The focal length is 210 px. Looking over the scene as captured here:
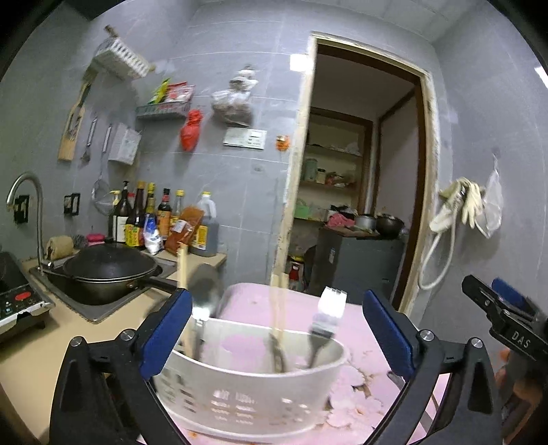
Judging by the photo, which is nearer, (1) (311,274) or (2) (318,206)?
(1) (311,274)

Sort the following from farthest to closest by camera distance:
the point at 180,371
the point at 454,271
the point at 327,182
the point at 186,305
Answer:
the point at 327,182, the point at 454,271, the point at 180,371, the point at 186,305

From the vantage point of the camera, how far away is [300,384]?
0.432 feet

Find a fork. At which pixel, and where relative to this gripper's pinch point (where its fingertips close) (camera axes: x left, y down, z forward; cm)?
(327, 315), offset (-5.2, 4.9, 6.2)

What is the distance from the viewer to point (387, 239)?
4.134 feet

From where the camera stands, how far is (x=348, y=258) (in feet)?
4.06

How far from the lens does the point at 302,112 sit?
32.19 inches

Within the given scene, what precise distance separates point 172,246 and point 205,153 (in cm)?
41.8

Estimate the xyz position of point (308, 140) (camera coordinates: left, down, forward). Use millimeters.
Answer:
(-358, -972, 2094)

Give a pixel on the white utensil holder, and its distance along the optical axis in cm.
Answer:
[253,387], 12.6 cm

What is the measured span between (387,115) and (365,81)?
1.392 feet

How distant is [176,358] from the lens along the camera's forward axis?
0.13 m

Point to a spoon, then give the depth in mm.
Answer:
[202,298], 182 mm

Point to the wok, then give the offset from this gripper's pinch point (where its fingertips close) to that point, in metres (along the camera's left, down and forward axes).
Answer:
(110, 270), offset (0.397, 0.061, 0.253)

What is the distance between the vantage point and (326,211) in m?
2.12

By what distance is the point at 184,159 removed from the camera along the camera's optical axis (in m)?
0.84

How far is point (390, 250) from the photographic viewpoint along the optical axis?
49.41 inches

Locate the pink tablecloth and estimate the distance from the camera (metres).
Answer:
(356,329), 0.410 metres

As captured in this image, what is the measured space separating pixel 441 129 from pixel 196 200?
131.9 cm

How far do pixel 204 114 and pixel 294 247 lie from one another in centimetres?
162.0

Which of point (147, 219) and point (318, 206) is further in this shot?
point (318, 206)

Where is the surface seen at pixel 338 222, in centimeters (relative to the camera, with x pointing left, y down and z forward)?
(-58.4, -8.1, 189.7)
